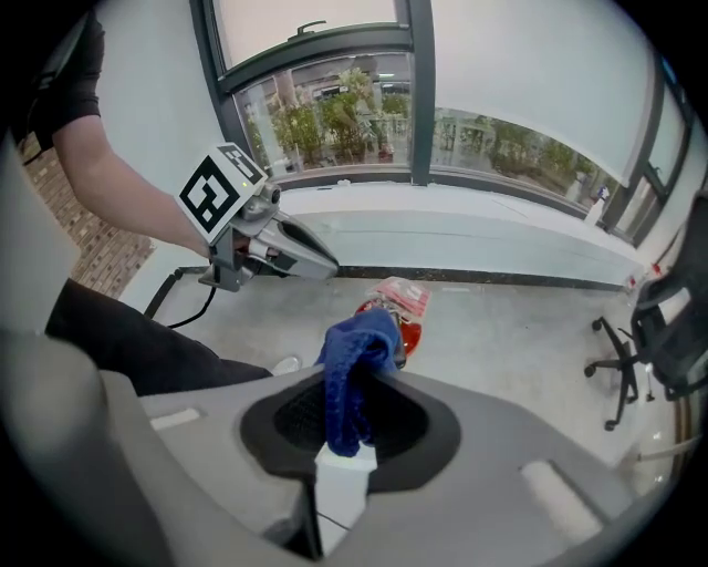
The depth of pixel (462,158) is 63 cm.
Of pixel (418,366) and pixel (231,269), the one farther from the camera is pixel (418,366).
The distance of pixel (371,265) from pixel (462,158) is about 72 cm.
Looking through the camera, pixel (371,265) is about 81 cm away.
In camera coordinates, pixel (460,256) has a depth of 68 cm.
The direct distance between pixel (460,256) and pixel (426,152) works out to 48 cm.
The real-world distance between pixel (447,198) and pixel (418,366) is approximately 70 cm.
